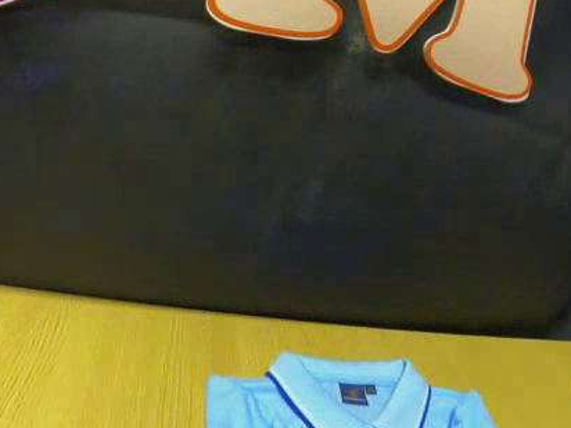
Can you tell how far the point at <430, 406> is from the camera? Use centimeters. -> 36.3cm
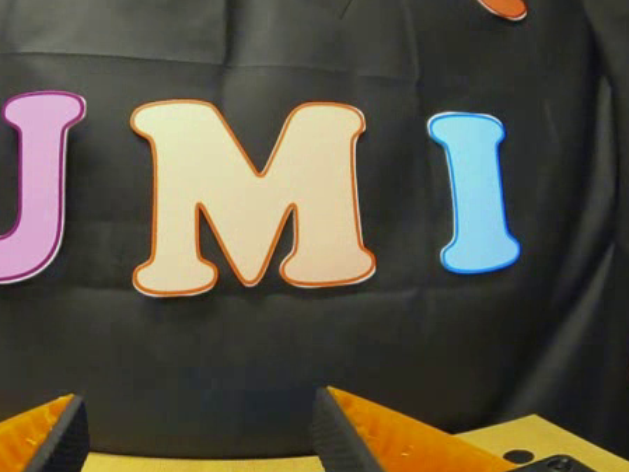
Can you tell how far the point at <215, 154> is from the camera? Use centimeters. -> 57.7cm
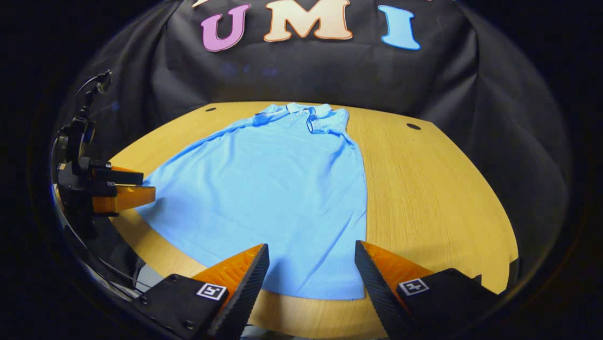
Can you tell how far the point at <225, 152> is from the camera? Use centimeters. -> 34.8cm
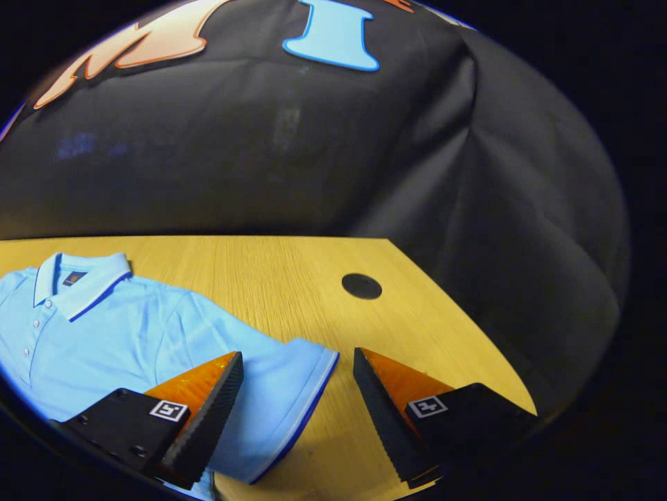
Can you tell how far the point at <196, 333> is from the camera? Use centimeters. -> 15.6cm
